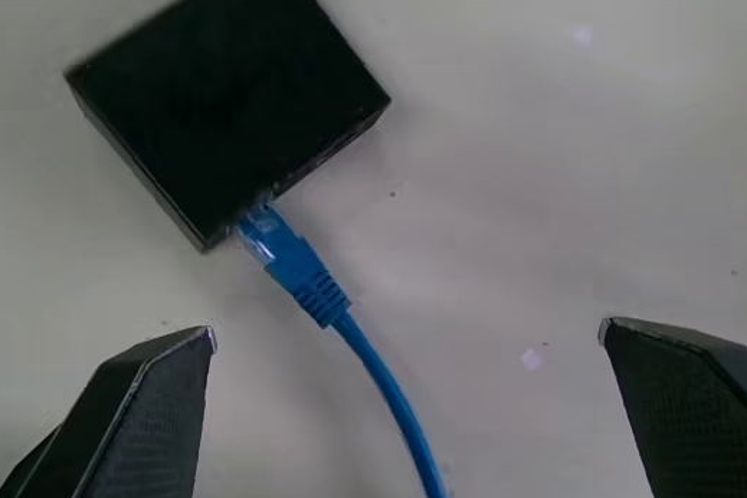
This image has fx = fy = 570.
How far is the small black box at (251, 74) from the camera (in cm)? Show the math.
True size ≈ 5.7 cm
Edges: (131, 166), (328, 16)
Size in the image = sqrt((328 - 131)^2 + (166 - 16)^2) = 248 px
Distance from the camera = focal length * true size / size in the image = 570 * 5.7 / 248 = 13.1 cm
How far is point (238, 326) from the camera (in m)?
0.136
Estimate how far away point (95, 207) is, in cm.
13.2
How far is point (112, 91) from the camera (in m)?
0.117
